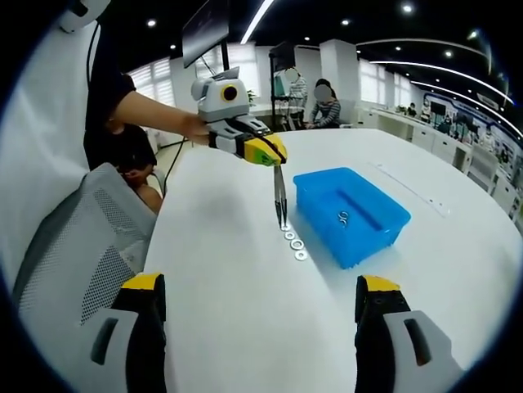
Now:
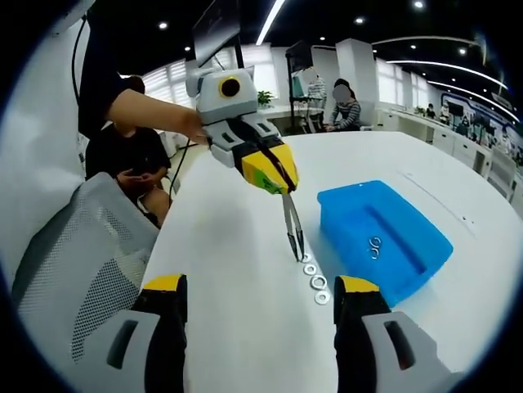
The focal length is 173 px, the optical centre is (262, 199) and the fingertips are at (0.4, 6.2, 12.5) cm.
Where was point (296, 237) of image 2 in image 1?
[281, 205]
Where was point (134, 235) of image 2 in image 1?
[135, 222]
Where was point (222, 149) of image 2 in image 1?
[226, 138]
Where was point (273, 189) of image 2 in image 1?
[269, 162]
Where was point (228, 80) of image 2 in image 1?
[228, 87]
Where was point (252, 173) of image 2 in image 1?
[253, 152]
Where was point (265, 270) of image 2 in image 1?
[254, 237]
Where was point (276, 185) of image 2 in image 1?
[273, 158]
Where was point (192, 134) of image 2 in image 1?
[189, 133]
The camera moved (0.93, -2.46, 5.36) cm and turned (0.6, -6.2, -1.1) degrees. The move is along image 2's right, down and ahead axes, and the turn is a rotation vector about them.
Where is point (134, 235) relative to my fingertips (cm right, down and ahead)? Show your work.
In image 1: (135, 222)
Lens distortion: too large to triangulate
Estimated depth ~ 23.7 cm
Right of the camera ~ -22.4 cm
Down from the camera ~ 6.2 cm
From the fingertips = (right, down, depth) - fingertips = (-22.4, 6.2, 23.7) - (0.4, 6.2, 12.5) = (-22.8, 0.0, 11.2) cm
Between the fingers? no
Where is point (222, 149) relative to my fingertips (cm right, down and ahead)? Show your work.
In image 1: (226, 138)
Lens distortion: too large to triangulate
Estimated depth ~ 16.6 cm
Right of the camera ~ -4.0 cm
Down from the camera ~ -5.1 cm
From the fingertips = (right, down, depth) - fingertips = (-4.0, -5.1, 16.6) - (0.4, 6.2, 12.5) = (-4.4, -11.3, 4.1) cm
Between the fingers? no
